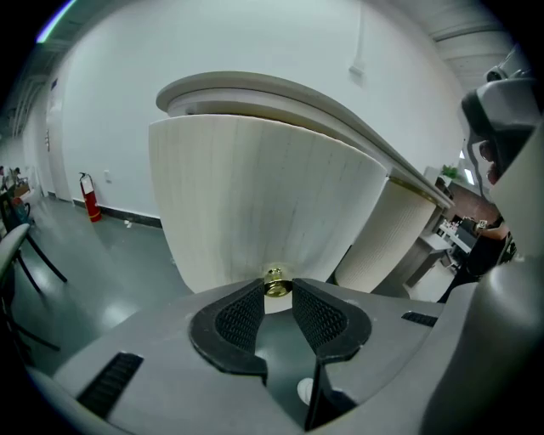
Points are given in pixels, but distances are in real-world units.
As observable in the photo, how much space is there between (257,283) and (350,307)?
69 mm

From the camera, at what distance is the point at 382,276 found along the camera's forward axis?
22.28 inches

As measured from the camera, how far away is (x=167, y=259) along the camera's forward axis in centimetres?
64.0

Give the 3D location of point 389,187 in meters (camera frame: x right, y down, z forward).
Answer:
(0.570, -0.147, 0.505)

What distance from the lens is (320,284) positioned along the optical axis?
0.09 metres

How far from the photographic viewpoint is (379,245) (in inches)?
21.03

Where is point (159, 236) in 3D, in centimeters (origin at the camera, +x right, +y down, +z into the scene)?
(-85.7, 14.7, 75.8)

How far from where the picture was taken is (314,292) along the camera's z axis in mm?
82

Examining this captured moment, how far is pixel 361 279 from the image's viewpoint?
60.3 cm

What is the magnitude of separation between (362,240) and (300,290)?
71.8 centimetres

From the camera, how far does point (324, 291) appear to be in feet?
0.26

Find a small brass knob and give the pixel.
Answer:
(274, 282)

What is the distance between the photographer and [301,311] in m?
0.09

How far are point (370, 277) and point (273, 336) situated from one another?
23.96 inches

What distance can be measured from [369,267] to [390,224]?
0.25 meters
